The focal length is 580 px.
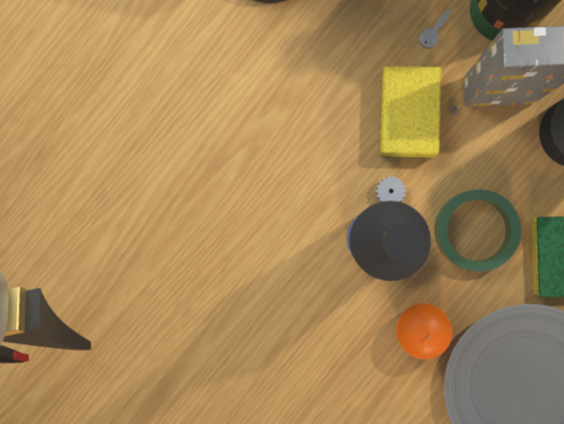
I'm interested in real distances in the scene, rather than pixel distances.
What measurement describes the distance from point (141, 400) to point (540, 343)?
20.02 inches

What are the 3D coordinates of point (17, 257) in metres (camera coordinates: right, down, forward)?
(-0.351, 0.061, 0.772)

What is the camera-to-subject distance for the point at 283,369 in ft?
2.40

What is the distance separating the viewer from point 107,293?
2.489 feet

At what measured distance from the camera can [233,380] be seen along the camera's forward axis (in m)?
0.74

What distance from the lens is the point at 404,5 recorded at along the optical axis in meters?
0.73

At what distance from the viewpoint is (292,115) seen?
0.74 metres

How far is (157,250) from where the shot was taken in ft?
2.48

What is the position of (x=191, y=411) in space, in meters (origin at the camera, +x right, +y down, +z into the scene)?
(-0.117, 0.257, 0.742)

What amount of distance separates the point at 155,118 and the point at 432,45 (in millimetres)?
368

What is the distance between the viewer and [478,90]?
64.7 cm

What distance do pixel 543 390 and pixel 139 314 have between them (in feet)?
1.70

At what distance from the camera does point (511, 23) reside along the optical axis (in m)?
0.66

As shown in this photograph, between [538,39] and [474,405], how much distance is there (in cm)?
43.0

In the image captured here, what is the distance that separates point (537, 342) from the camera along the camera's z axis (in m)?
0.70

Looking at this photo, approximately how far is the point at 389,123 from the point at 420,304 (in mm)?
221

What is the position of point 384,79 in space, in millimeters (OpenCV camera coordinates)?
(124, -160, 697)
